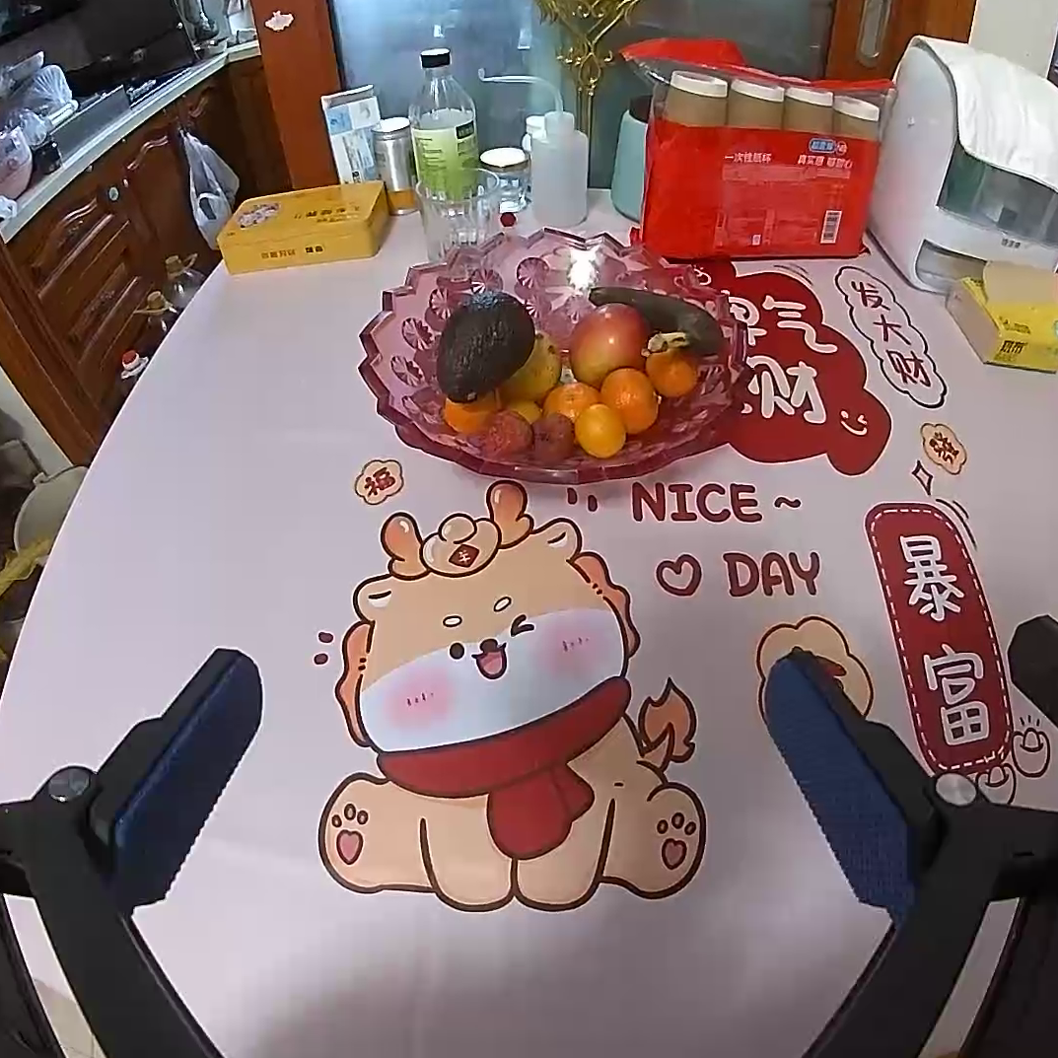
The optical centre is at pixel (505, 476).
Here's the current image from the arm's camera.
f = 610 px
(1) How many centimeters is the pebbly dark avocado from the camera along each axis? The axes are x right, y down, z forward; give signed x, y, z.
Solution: -1.3, -8.4, 35.1
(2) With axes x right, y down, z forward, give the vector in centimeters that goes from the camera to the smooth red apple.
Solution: 7.3, -10.1, 41.8
